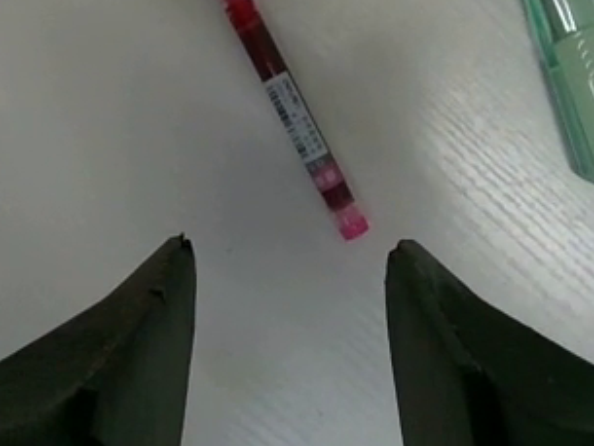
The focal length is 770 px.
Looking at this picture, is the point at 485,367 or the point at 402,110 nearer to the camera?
the point at 485,367

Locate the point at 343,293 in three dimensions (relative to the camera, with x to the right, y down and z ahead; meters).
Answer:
(0.016, 0.023, 0.260)

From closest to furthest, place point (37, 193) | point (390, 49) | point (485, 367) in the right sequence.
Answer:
1. point (485, 367)
2. point (390, 49)
3. point (37, 193)

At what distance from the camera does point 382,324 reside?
26.1 cm

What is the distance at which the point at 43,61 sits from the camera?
0.255 m

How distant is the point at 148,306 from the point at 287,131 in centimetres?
15.0

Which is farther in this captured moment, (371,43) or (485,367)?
(371,43)

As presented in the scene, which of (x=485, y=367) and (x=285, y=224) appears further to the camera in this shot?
(x=285, y=224)

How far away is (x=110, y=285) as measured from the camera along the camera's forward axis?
0.879 feet

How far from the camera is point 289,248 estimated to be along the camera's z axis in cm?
25.9

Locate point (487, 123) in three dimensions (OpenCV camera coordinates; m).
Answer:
(0.062, -0.032, 0.245)

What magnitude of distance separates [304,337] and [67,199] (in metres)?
0.094

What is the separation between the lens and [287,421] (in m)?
0.271

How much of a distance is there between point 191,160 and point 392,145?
0.219ft

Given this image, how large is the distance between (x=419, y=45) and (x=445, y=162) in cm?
3.9

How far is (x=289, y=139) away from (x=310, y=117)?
10mm

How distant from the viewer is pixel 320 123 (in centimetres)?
25.1

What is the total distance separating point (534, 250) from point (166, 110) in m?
0.130

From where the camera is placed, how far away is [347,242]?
10.11 inches

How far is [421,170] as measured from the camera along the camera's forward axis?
0.250 metres

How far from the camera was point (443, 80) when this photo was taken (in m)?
0.244

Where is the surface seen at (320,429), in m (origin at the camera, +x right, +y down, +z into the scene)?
(0.008, 0.070, 0.270)

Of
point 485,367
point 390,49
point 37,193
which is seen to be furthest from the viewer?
point 37,193
